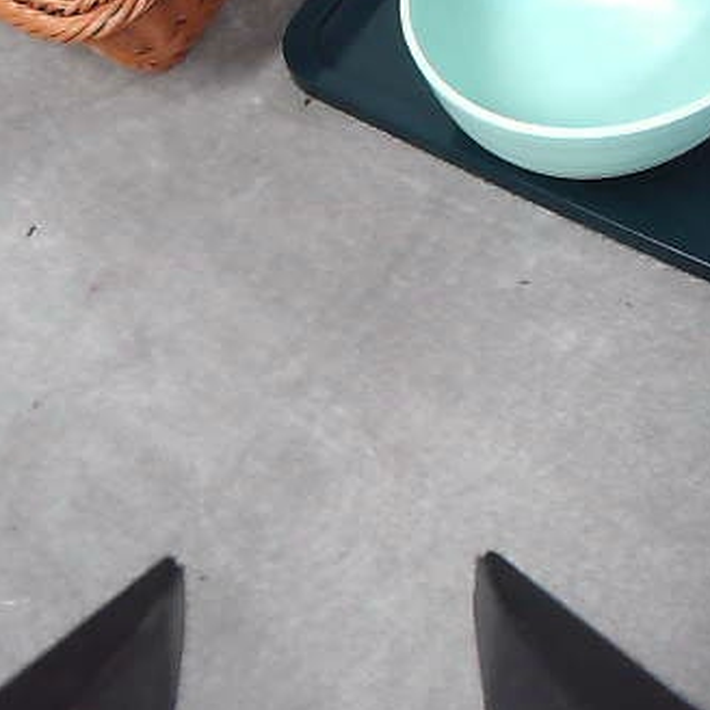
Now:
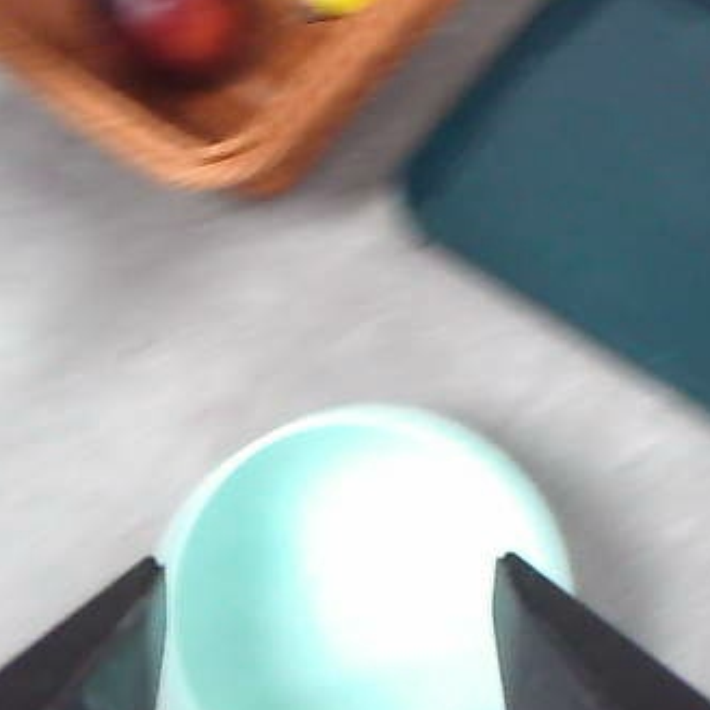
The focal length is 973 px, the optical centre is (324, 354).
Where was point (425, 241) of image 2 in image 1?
[314, 93]
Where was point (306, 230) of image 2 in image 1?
[197, 97]
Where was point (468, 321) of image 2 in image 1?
[359, 165]
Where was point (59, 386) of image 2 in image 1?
out of view
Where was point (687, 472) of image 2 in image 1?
[574, 281]
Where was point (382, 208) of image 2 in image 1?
[271, 67]
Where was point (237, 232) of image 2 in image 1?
[129, 106]
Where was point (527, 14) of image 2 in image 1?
out of view
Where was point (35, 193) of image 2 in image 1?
out of view
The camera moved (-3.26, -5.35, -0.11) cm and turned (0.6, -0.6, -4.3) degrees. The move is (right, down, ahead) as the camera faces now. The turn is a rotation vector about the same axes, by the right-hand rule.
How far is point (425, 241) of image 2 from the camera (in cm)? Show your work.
Match in image 1: (314, 93)
Lens distortion: small
With the camera's turn undone = (314, 93) rotated by (-0.6, 0.6, 4.3) degrees = (343, 104)
Parallax in y = 104 - 241 = -137 px
Pixels from centre = 104 - 354 = -250 px
Depth = (focal length · move down - pixels from centre · move ahead) / parallax = (973 · (-5.35) - (-250) · (-0.11)) / (-137) = (-5205.55 - 27.5) / (-137) = -5233.05 / (-137) = 38.2 cm
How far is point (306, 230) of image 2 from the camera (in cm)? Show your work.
Match in image 1: (197, 97)
Lens distortion: small
With the camera's turn undone = (197, 97) rotated by (-0.6, 0.6, 4.3) degrees = (227, 100)
Parallax in y = 100 - 230 = -130 px
Pixels from centre = 100 - 354 = -254 px
Depth = (focal length · move down - pixels from centre · move ahead) / parallax = (973 · (-5.35) - (-254) · (-0.11)) / (-130) = (-5205.55 - 27.94) / (-130) = -5233.49 / (-130) = 40.3 cm
